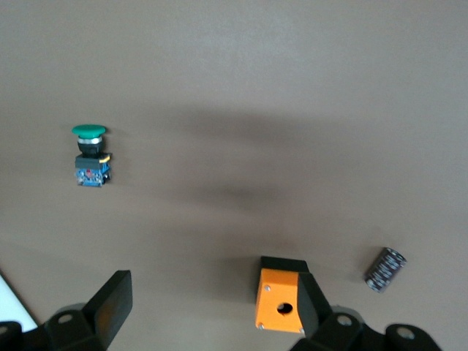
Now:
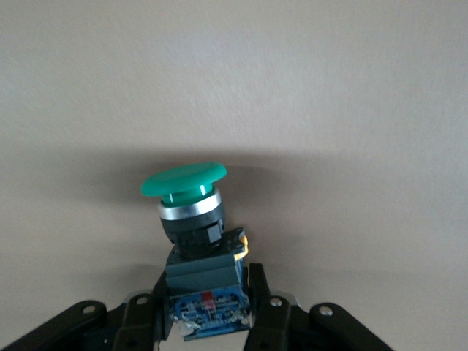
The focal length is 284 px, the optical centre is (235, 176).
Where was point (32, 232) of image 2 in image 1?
[26, 136]
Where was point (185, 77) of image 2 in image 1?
[81, 72]
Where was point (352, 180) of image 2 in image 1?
[155, 118]
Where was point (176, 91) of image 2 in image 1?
[78, 78]
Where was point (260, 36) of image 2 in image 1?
[110, 55]
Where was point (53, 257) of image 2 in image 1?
[35, 147]
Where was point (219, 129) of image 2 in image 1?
[98, 94]
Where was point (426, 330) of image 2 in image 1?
[195, 186]
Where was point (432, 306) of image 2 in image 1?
[196, 175]
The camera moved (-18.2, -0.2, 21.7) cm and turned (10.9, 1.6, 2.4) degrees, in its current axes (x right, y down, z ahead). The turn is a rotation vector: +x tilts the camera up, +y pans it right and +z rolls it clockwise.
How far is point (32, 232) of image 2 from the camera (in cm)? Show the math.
In image 1: (26, 136)
Lens distortion: small
Without the rotation = (26, 136) rotated by (-10.9, -1.6, -2.4) degrees = (14, 199)
Disparity in y = 199 − 232 = -33 px
Pixels from centre = 199 − 176 = 23 px
Depth = (focal length × move down − pixels from centre × move ahead) / disparity = (284 × (-0.2) − 23 × 21.7) / (-33) = (-56.8 − 499.1) / (-33) = -555.9 / (-33) = 16.8 cm
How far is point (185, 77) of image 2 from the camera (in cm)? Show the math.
In image 1: (81, 72)
Lens distortion: small
Without the rotation = (81, 72) rotated by (-10.9, -1.6, -2.4) degrees = (75, 135)
Disparity in x = 75 − 185 = -110 px
Pixels from centre = 75 − 235 = -160 px
Depth = (focal length × move right − pixels from centre × move ahead) / disparity = (284 × (-18.2) − (-160) × 21.7) / (-110) = (-5168.8 − (-3472)) / (-110) = -1696.8 / (-110) = 15.4 cm
